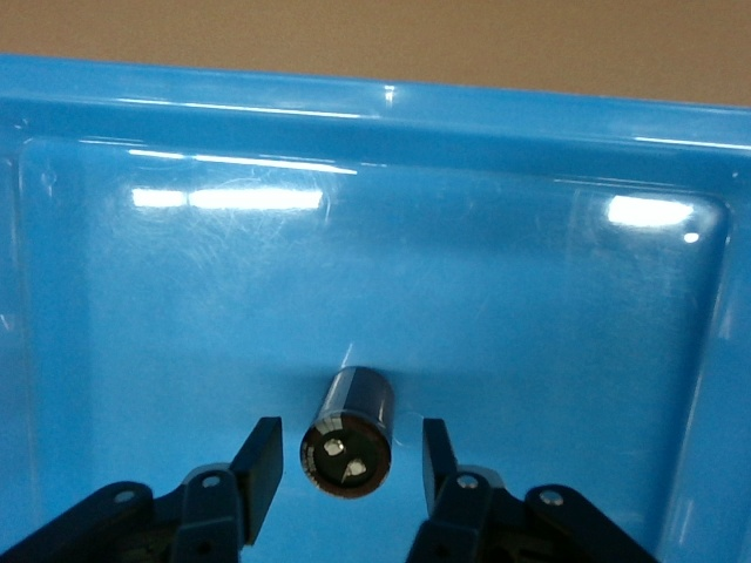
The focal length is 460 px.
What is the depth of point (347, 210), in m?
0.18
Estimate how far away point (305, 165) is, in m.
0.18
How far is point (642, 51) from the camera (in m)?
0.16
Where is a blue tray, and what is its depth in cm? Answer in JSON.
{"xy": [223, 237], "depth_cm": 18.3}
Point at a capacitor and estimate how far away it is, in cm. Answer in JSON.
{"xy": [345, 448], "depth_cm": 14.5}
